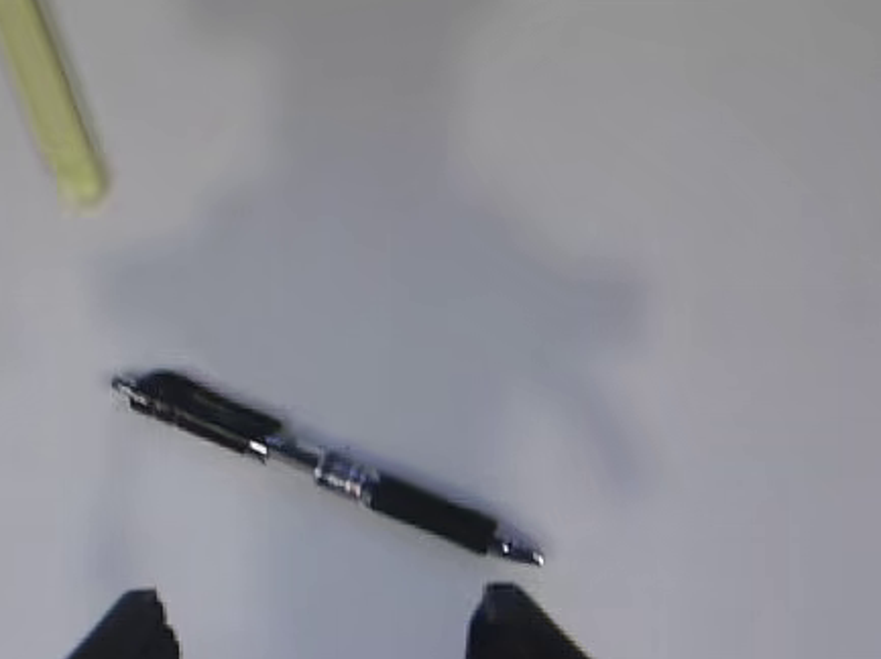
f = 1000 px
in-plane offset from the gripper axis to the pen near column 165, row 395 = 1.7 inches left, then 2.2 inches down.
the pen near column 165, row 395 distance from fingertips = 8.3 inches.
